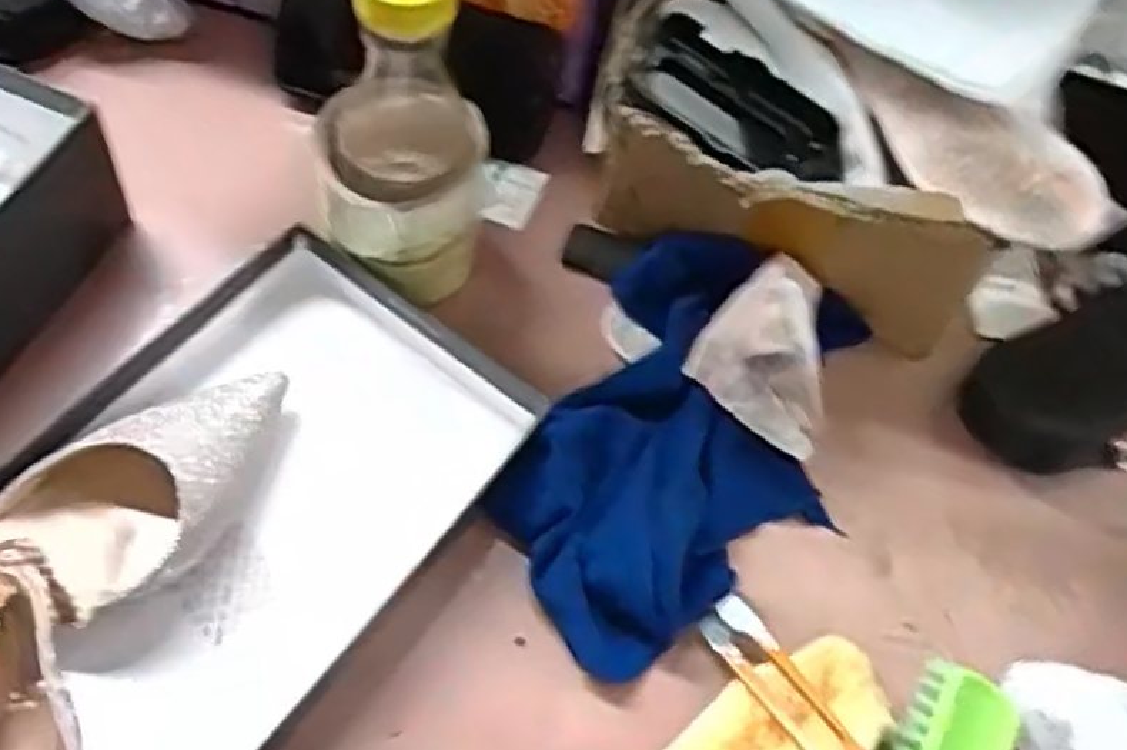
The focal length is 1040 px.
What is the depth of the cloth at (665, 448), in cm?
48.6
